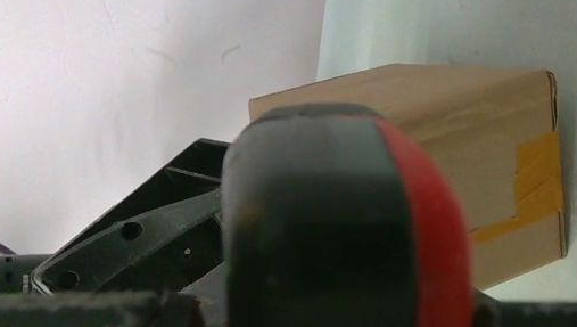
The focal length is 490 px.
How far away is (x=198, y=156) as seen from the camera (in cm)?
25.6

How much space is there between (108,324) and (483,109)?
0.654 feet

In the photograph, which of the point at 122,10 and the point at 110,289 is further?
the point at 122,10

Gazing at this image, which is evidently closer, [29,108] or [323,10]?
[323,10]

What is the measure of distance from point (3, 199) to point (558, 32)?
76.4cm

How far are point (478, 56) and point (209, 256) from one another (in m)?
0.21

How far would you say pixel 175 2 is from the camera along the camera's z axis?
66.9 centimetres

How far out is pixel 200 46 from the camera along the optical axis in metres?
0.70

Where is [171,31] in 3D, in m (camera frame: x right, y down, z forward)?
(-0.159, -0.182, 0.684)

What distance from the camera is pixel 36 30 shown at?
0.66 m

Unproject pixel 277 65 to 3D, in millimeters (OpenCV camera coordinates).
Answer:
(-15, -146, 733)

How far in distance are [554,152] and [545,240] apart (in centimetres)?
4.5

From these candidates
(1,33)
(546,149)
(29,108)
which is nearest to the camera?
(546,149)

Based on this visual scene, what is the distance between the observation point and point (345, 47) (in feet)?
1.86

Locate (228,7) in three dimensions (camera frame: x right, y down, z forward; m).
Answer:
(-0.082, -0.216, 0.683)

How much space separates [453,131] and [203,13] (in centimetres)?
54.6

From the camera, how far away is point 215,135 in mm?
766

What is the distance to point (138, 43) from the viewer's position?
2.244ft

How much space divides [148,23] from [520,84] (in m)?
0.57

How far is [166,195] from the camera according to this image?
0.25 m

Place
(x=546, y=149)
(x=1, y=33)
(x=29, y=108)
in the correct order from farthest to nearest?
1. (x=29, y=108)
2. (x=1, y=33)
3. (x=546, y=149)

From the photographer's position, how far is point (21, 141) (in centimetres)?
71.7

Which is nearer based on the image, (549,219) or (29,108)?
(549,219)
